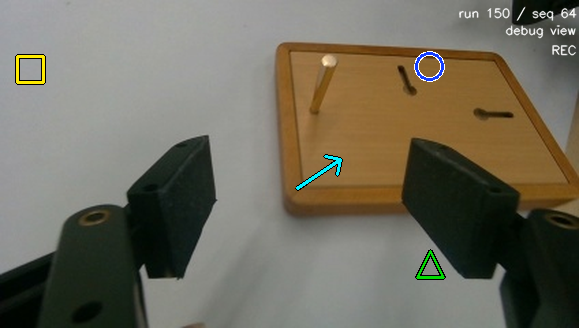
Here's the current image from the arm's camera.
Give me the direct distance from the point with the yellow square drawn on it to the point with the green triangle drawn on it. 28 cm.
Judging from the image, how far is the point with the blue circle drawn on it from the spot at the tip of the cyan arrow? 11 cm.
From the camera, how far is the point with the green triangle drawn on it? 16 cm.
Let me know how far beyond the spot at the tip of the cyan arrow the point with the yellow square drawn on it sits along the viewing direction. 4 cm.
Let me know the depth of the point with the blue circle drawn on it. 21 cm.
